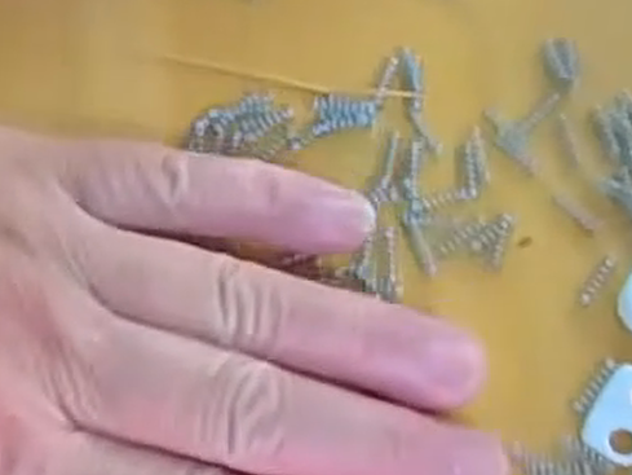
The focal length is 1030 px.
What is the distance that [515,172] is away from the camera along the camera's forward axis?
0.212 meters

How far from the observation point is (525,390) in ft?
0.640

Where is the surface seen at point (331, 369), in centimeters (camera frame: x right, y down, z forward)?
(0.3, 2.3, 18.2)

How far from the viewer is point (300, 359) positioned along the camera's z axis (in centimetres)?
18.1

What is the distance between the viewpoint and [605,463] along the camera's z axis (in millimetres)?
190

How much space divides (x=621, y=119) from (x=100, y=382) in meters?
0.118

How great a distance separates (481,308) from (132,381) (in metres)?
0.070

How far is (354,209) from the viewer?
0.196m

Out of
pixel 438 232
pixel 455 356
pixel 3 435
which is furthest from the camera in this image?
pixel 438 232

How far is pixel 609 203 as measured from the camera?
8.24 inches

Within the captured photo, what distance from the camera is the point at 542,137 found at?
0.215 metres

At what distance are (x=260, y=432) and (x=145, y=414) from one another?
2.0cm

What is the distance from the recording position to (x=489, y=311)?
202 millimetres

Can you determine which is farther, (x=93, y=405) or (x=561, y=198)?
(x=561, y=198)

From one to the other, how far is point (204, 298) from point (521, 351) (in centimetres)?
6.3

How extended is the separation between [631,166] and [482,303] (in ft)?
0.136

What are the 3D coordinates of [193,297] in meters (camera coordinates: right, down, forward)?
(-0.021, 0.010, 0.179)

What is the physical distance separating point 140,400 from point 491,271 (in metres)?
0.075

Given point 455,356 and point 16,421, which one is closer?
point 16,421

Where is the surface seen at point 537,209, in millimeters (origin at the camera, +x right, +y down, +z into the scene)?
(44, -6, 209)

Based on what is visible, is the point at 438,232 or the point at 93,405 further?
the point at 438,232

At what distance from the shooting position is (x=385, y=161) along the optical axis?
212mm

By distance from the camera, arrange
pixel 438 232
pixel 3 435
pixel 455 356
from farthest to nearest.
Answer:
pixel 438 232 → pixel 455 356 → pixel 3 435
